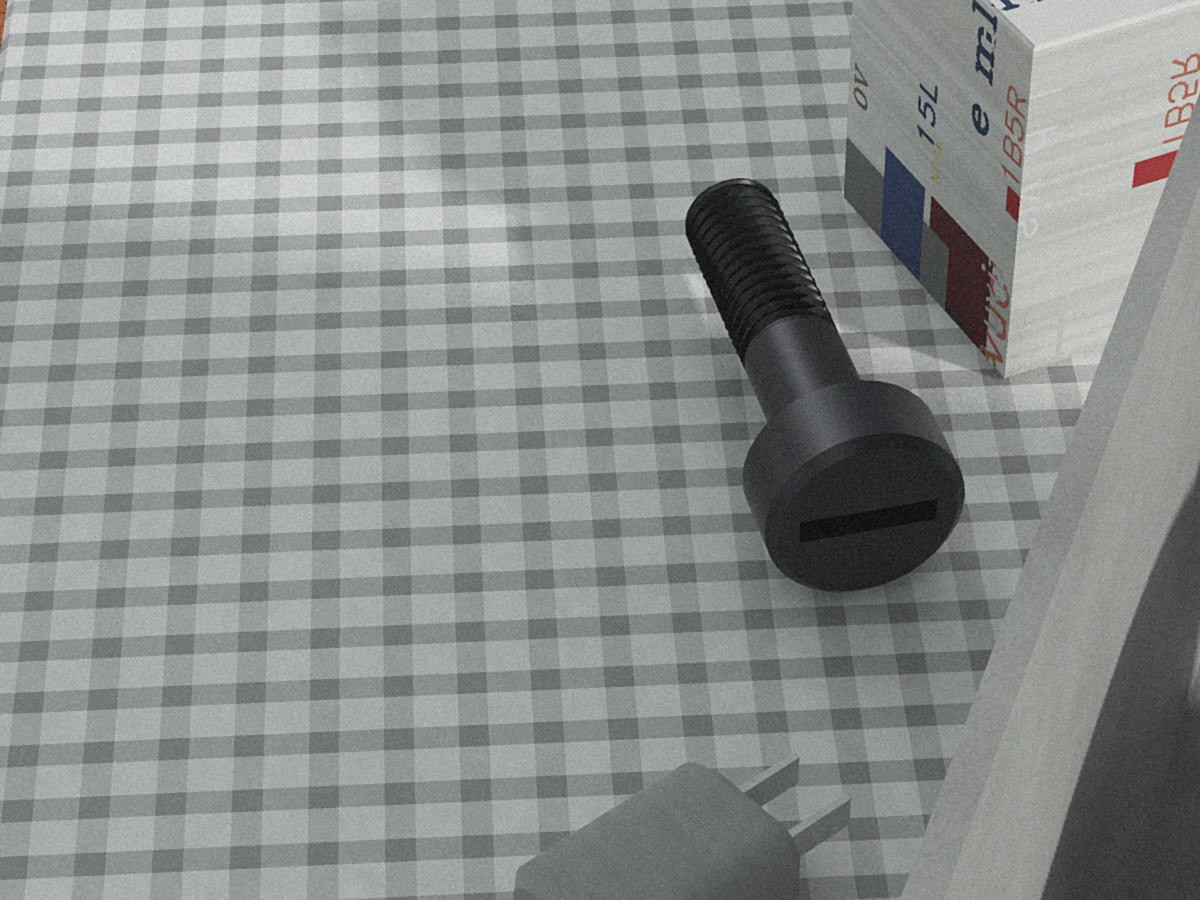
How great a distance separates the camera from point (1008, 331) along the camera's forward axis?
674mm

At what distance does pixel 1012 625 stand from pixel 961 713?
23.0 centimetres

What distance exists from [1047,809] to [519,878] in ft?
0.48

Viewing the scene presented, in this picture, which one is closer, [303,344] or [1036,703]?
[1036,703]

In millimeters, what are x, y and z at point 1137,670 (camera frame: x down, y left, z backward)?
(32, -79, -506)

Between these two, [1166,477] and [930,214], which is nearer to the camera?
[1166,477]

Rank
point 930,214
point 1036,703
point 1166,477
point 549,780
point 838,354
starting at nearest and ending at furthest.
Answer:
point 1036,703 < point 1166,477 < point 549,780 < point 838,354 < point 930,214

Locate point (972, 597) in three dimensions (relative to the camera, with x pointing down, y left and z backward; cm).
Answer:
(2.7, -6.9, -63.5)

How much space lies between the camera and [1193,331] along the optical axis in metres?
0.48

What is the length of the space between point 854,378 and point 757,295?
0.03m

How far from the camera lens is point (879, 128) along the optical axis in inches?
27.60

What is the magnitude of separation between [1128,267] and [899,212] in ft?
0.17

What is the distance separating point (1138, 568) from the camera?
1.559ft

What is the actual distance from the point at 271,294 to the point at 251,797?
141 millimetres

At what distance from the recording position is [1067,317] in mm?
679

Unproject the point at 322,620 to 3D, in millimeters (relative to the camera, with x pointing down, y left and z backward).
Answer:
(31, 51, -632)

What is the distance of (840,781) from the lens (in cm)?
60.0

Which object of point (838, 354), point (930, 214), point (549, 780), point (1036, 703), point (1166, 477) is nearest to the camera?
point (1036, 703)

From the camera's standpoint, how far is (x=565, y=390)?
26.82 inches

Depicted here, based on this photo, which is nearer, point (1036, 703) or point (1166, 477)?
point (1036, 703)

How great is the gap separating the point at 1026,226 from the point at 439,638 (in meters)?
0.14

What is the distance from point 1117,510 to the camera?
0.43m

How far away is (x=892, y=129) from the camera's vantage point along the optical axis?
0.70 meters
